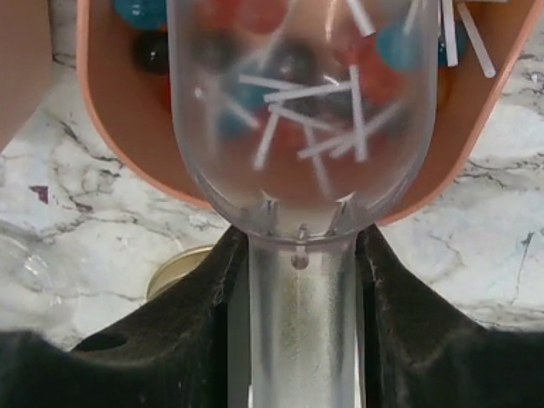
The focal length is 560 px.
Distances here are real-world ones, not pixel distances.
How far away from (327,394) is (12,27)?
12.2cm

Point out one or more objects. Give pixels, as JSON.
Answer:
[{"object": "clear scoop", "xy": [296, 100]}]

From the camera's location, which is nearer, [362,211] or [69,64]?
[362,211]

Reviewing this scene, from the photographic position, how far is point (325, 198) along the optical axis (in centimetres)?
11.9

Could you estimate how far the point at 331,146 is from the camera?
11.3 cm

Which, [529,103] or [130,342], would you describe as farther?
[529,103]

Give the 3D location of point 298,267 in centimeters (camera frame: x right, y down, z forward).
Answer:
(0.6, 1.4, 12.4)

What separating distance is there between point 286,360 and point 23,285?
184 millimetres

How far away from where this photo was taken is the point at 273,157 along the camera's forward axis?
11.4 centimetres

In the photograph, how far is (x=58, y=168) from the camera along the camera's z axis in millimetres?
219

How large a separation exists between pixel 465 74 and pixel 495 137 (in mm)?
53

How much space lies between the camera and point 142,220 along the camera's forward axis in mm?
233

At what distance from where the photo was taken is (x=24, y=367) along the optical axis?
40 millimetres

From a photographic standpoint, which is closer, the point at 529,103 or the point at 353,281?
the point at 353,281

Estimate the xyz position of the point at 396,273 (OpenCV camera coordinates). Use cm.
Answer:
(2.4, 1.3, 10.4)

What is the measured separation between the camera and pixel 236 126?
0.371 ft

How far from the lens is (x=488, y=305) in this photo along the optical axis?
9.58 inches

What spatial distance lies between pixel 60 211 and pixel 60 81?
6.1 cm
